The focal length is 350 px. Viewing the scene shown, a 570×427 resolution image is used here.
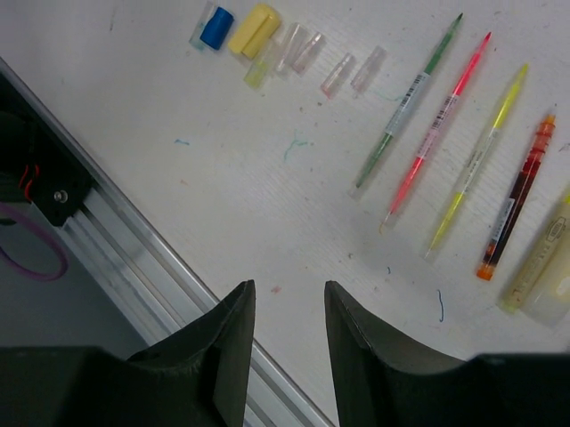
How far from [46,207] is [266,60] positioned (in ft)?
0.922

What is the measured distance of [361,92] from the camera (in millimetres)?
266

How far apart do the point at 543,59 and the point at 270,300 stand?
26.4cm

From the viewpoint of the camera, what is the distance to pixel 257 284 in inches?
12.03

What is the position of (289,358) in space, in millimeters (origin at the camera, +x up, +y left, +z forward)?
(-120, 2, 300)

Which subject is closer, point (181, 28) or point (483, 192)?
point (483, 192)

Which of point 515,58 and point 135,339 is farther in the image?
point 135,339

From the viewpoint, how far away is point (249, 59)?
11.58 inches

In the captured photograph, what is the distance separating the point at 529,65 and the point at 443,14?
2.66 inches

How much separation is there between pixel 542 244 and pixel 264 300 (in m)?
0.211

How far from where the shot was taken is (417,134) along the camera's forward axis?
0.254 m

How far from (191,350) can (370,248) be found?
21.4 cm

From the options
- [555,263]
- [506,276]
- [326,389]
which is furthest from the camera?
[326,389]

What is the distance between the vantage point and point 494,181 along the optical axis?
0.240m

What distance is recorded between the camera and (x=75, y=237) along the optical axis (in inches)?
14.51

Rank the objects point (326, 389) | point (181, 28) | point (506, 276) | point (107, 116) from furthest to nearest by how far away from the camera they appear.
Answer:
1. point (107, 116)
2. point (181, 28)
3. point (326, 389)
4. point (506, 276)

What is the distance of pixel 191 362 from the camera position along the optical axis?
62mm

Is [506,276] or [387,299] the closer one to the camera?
[506,276]

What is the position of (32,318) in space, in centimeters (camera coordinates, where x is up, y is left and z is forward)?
(-11.7, 30.7, 41.0)

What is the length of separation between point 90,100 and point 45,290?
0.726ft

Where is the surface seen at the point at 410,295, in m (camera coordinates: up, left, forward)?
(-0.058, -0.089, 0.263)

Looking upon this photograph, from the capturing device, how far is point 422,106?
0.252 metres

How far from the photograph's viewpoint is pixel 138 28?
331mm
